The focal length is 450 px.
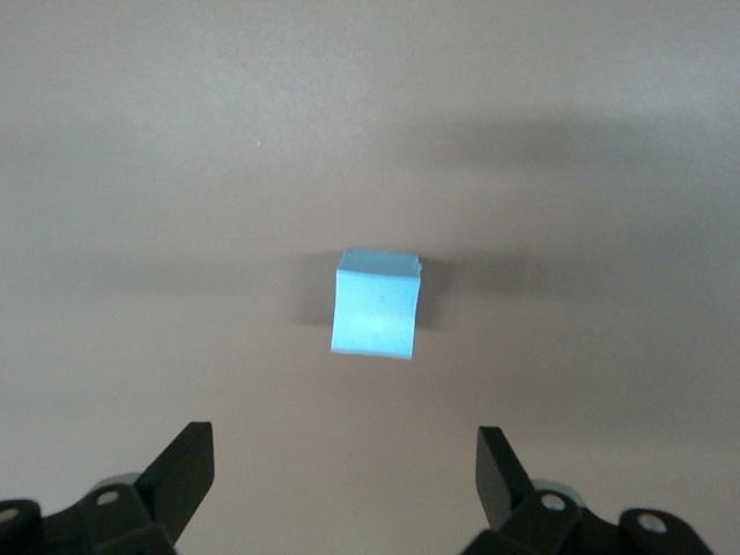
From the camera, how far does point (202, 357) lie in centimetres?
39.9

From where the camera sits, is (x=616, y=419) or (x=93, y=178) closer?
(x=93, y=178)

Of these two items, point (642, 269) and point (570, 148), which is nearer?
point (570, 148)

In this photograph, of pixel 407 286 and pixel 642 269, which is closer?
pixel 407 286

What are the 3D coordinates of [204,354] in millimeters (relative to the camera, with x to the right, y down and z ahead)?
(-151, 64, 398)

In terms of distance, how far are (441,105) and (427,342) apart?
18.7 cm

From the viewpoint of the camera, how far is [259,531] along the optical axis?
18.25 inches

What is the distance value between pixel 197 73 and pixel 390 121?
14.4cm

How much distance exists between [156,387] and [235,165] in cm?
22.2

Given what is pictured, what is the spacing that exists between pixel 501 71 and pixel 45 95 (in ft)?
1.099

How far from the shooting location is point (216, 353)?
0.396m

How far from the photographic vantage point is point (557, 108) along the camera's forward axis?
31.2 centimetres

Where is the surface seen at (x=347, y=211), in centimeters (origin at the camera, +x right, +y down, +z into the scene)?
(-2.0, -5.5, 34.7)

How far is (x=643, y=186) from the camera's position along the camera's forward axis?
326mm

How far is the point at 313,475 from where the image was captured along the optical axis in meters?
0.434

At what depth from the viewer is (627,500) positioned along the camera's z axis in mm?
418

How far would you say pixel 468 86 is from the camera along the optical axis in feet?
1.023
